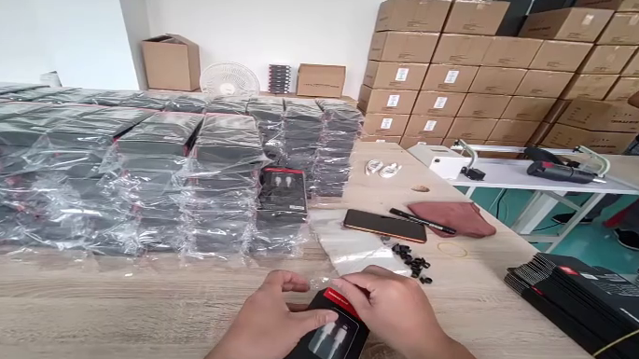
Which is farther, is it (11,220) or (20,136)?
(11,220)

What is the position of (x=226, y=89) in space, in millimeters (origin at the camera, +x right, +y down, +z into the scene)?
(-468, -593, 1473)

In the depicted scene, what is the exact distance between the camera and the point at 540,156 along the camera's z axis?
1208mm

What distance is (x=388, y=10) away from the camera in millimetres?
2075

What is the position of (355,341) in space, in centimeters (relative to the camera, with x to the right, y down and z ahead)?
(3.9, 24.0, 32.6)

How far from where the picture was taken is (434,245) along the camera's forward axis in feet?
1.93

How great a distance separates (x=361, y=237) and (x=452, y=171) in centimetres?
64.7

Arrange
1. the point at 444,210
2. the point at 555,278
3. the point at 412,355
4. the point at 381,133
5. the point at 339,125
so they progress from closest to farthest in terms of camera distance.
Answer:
the point at 412,355 → the point at 555,278 → the point at 339,125 → the point at 444,210 → the point at 381,133

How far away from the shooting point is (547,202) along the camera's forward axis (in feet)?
4.99

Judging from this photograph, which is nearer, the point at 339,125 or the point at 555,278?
the point at 555,278

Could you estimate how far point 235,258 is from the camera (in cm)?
44.2

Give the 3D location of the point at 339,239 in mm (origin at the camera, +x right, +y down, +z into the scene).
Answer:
(36, 149, 556)

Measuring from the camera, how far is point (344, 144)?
0.67m

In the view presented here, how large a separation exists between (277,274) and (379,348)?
0.559 feet

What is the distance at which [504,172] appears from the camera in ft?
3.89

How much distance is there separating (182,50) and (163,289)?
2127mm

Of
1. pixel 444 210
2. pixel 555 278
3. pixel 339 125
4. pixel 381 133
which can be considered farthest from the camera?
pixel 381 133

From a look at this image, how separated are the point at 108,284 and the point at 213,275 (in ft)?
0.50

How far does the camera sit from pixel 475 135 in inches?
106.11

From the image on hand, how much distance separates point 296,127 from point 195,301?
43.2 centimetres

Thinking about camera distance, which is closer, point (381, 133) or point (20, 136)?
point (20, 136)

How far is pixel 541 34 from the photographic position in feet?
7.50

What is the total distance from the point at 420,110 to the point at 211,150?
235.7cm
